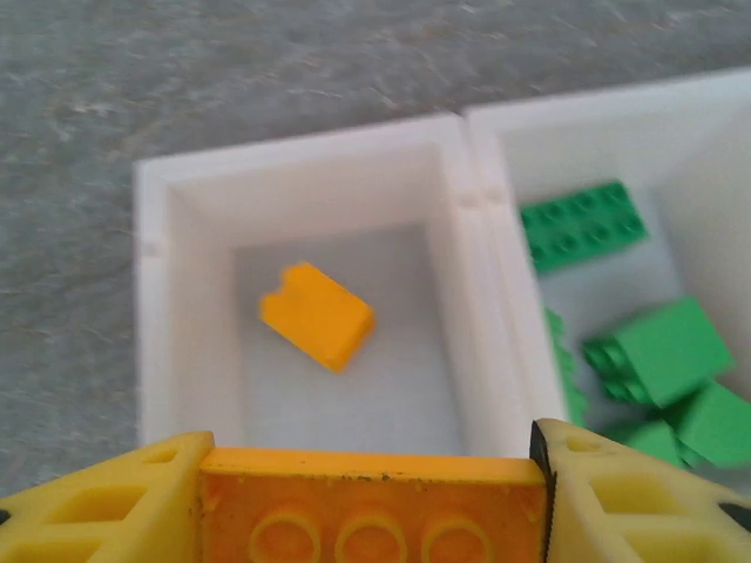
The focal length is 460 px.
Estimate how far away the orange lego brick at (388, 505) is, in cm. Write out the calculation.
Actual size ≈ 5.6 cm
Edges: (200, 505), (543, 505)
Size in the image = 543 − 200 = 343 px
Depth = focal length × actual size ÷ size in the image = 460 × 5.6 ÷ 343 = 7.5 cm
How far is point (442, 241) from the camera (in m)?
0.186
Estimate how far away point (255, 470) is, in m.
0.075
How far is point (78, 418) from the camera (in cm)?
22.0
